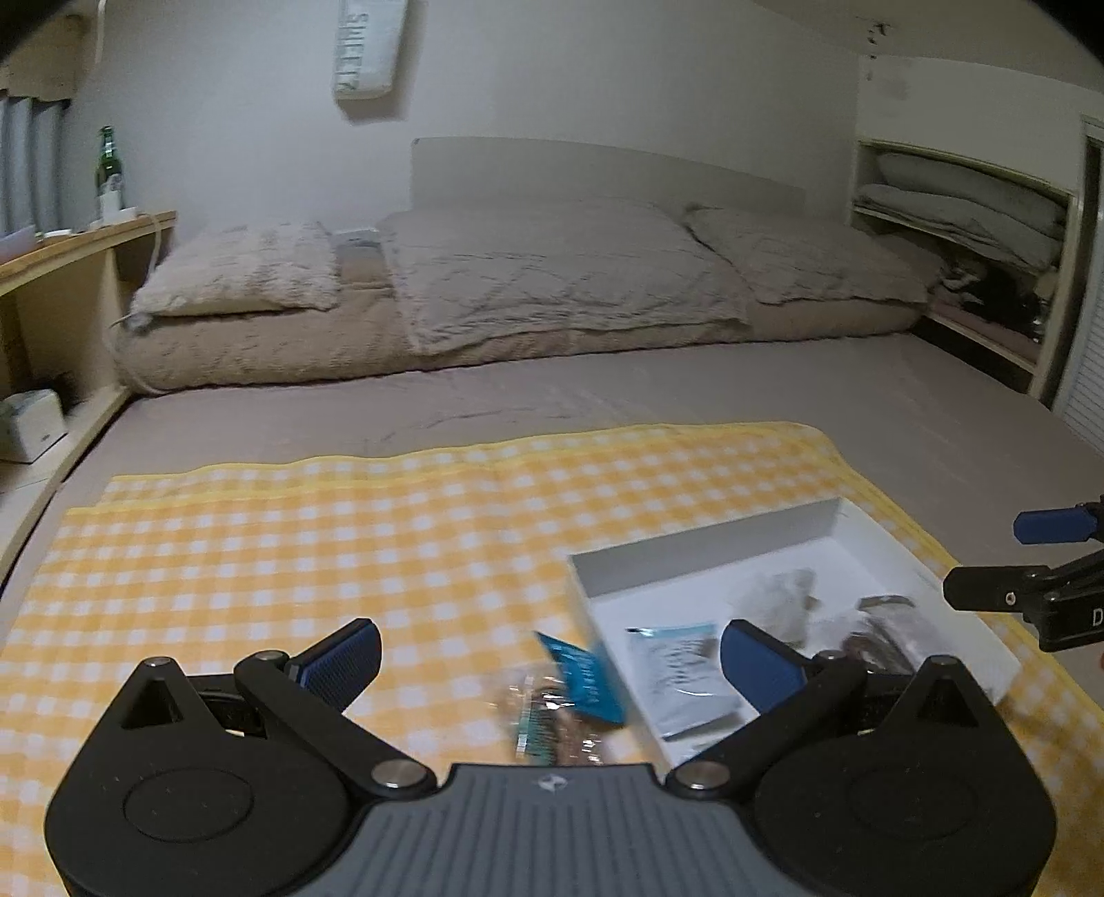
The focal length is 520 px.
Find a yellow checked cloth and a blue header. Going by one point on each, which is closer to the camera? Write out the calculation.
Yellow checked cloth: pixel (277, 553), depth ≈ 43.2 cm
Blue header: pixel (576, 678), depth ≈ 31.0 cm
Compare the depths: 31.0 < 43.2
Closer to the camera: blue header
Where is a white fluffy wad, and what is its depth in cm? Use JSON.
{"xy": [777, 595], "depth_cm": 37.1}
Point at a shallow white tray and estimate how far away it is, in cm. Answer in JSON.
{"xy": [704, 544], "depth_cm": 43.4}
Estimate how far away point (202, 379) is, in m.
0.686
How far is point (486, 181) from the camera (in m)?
1.009
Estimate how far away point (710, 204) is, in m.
1.192
